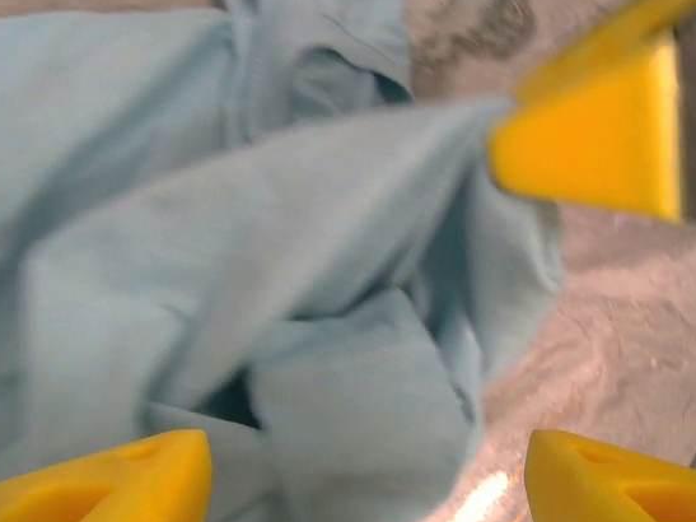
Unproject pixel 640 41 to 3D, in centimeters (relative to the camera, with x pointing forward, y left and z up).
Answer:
(9.6, -5.7, 4.3)

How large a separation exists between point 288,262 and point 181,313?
34 millimetres

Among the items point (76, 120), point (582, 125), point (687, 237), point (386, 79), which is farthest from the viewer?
point (687, 237)

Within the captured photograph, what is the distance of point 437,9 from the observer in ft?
1.29

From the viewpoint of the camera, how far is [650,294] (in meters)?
0.34

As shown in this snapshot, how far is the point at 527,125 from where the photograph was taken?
4.17 inches

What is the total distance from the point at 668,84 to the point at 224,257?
0.10m

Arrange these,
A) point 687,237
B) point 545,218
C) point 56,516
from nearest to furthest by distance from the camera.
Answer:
point 56,516 → point 545,218 → point 687,237

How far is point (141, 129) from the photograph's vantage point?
268 mm

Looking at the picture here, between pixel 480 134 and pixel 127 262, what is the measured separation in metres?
0.09

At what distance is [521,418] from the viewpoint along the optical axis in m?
0.28

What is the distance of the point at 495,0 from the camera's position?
0.42m

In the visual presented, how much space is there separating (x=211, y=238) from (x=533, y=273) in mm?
82

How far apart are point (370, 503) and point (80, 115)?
8.42 inches

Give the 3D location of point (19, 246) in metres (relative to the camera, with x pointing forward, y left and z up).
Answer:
(0.228, 0.149, 0.007)

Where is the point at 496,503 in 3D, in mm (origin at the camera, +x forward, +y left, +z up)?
(255, -78, -127)

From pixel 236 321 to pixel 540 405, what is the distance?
22.2cm

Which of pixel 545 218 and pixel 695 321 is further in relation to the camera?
pixel 695 321

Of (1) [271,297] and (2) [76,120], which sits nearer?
(1) [271,297]

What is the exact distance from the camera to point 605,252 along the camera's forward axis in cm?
34.3

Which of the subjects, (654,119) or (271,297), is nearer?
(654,119)

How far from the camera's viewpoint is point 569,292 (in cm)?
32.1

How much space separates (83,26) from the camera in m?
0.28
